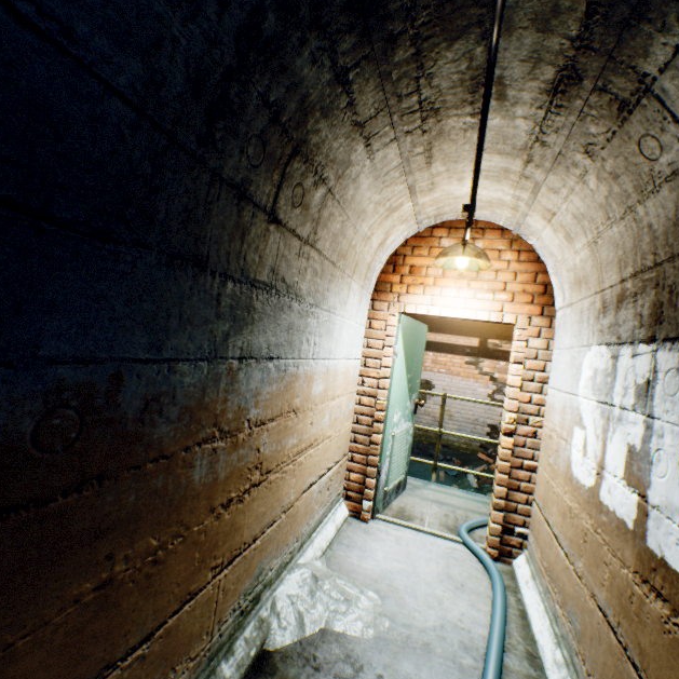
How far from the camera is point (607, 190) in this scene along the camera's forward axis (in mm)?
1816

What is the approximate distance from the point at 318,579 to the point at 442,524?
1.78m

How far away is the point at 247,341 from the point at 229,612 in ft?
4.45

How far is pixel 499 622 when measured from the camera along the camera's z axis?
2.21 meters

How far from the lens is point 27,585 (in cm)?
81

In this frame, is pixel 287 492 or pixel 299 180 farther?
pixel 287 492

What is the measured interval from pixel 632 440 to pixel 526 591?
176 centimetres

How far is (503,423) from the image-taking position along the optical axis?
10.3 feet

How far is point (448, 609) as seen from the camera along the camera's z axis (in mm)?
2397

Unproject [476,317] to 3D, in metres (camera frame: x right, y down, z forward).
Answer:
(1.27, -0.20, 3.21)

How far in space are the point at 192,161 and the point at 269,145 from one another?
0.42 meters

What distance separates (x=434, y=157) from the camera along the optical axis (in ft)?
7.53

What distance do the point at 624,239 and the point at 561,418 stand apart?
1.35 m

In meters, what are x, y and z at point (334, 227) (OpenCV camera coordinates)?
(-0.04, -0.72, 2.23)

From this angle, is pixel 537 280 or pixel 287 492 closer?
pixel 287 492

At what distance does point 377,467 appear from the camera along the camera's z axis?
348cm

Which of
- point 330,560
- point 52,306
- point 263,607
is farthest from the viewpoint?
point 330,560

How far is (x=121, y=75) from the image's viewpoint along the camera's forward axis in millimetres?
847

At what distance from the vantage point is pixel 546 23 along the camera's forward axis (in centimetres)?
133

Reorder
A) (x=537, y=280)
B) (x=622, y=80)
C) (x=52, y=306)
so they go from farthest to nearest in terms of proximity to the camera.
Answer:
1. (x=537, y=280)
2. (x=622, y=80)
3. (x=52, y=306)

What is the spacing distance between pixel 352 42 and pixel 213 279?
1075 millimetres

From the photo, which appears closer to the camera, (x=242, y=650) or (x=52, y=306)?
(x=52, y=306)

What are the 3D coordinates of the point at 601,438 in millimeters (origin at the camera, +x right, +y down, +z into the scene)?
(1429, 541, 1884)
